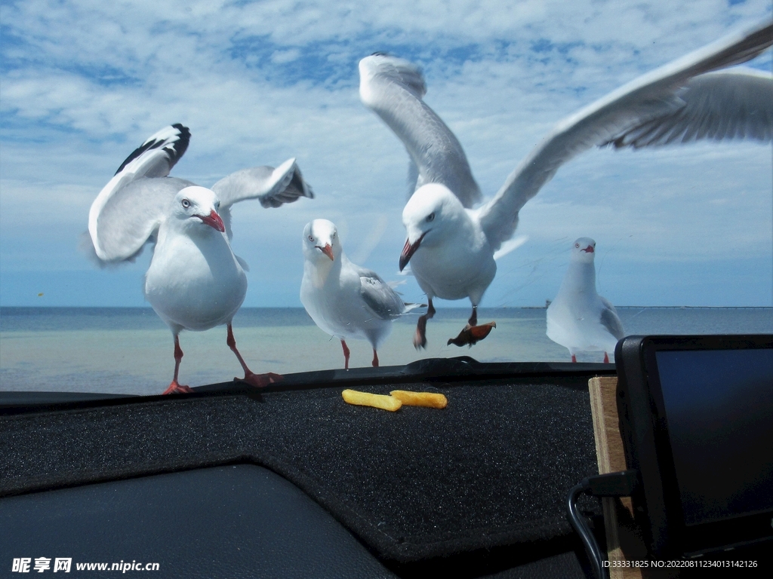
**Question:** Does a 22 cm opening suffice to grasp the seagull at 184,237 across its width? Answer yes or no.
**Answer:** No

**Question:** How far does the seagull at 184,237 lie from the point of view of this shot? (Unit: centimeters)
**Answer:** The range from the camera to the seagull at 184,237 is 111 cm.

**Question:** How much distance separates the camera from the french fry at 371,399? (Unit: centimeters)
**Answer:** The french fry at 371,399 lies at roughly 105 cm from the camera.

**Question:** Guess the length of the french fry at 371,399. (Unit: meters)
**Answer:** The estimate for the length of the french fry at 371,399 is 0.07 m.

